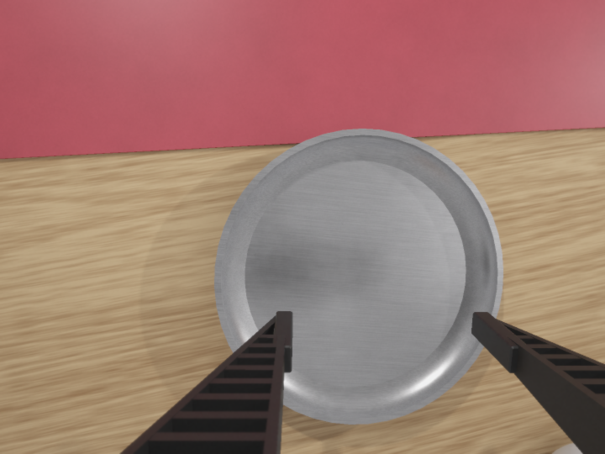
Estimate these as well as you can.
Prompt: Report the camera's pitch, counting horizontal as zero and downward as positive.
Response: 82°

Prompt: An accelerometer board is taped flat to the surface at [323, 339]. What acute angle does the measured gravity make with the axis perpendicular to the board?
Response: 0°

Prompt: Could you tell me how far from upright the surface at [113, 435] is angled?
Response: 90°

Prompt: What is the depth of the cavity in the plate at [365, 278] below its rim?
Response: 0.5 in

